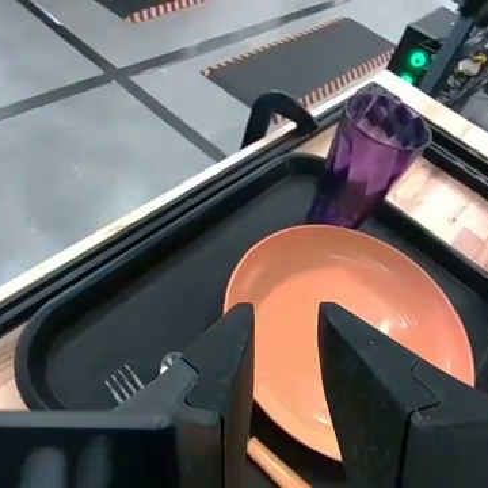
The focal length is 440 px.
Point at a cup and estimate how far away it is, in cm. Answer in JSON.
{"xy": [369, 156], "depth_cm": 42.7}
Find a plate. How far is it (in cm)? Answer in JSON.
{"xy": [378, 289], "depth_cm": 49.0}
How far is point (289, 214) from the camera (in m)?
0.547
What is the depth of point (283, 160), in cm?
58.2
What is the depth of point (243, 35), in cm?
272.7
